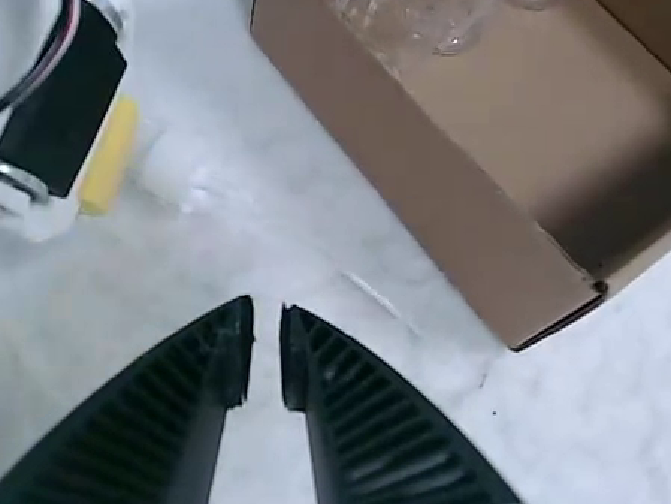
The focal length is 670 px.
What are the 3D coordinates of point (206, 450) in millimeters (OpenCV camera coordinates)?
(-21, 33, 110)

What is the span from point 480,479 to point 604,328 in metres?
0.179

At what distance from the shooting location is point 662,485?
228 mm

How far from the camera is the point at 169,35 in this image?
0.268 meters

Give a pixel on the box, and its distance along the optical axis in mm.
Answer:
(408, 172), 231 mm

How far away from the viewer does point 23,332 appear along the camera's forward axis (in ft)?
0.649

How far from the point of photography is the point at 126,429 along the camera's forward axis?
96 millimetres

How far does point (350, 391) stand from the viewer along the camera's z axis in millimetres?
109

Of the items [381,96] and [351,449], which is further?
[381,96]

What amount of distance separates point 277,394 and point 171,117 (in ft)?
0.365

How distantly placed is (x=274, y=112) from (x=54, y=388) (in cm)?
13.0

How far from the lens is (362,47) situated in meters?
0.217

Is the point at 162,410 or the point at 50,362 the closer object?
the point at 162,410

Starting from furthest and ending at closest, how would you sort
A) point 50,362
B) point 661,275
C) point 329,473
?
point 661,275
point 50,362
point 329,473

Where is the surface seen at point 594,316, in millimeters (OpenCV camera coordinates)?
(95, 24, 253)

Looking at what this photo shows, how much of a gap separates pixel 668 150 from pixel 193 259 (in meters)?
0.210

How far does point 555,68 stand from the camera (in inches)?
12.15

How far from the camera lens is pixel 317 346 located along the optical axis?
0.121m
